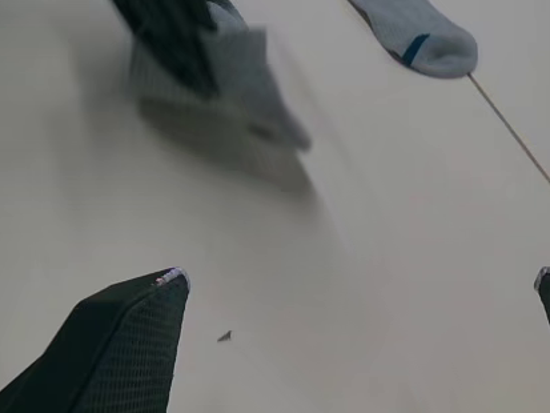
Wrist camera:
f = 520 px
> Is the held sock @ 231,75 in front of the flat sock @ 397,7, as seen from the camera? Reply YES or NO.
YES
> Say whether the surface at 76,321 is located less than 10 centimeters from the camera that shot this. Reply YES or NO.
YES
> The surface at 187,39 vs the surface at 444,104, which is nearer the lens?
the surface at 187,39
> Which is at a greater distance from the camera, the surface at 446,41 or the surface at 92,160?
the surface at 446,41
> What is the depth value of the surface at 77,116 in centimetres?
29.4 centimeters
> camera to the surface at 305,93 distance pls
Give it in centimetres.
34.9 centimeters
